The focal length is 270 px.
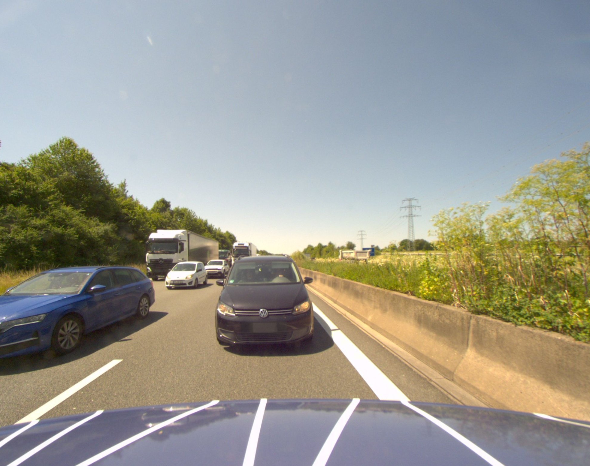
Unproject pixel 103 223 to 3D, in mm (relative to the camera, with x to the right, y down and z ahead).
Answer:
(-20338, -1075, 27019)

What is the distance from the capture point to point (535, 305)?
3.15 meters

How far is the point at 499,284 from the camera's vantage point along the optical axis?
4.07 m

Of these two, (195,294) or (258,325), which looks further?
(195,294)

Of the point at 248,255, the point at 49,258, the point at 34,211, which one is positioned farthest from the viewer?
the point at 248,255

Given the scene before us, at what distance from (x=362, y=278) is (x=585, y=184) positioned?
18.6ft

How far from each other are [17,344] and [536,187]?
262 inches

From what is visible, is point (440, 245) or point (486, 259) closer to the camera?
point (486, 259)

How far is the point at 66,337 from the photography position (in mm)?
4044

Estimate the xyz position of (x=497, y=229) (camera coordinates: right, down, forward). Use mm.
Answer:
(2124, -19, 3215)

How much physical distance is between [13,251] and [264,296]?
72.3 ft

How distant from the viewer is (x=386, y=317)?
575 cm

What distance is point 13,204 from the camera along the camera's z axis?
19.7m

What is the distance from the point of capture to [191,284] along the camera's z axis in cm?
1366

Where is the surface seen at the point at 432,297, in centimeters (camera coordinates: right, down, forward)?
(221, 107, 470)

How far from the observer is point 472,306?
144 inches

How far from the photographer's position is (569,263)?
2.88 metres

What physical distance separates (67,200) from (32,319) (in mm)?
30864

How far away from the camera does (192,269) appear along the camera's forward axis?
54.2 feet

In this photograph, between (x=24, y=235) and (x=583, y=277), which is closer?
(x=583, y=277)

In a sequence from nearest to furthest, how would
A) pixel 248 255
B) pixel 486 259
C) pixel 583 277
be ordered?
1. pixel 583 277
2. pixel 486 259
3. pixel 248 255

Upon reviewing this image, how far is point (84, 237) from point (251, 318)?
2703 cm

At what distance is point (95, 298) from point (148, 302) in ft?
7.65
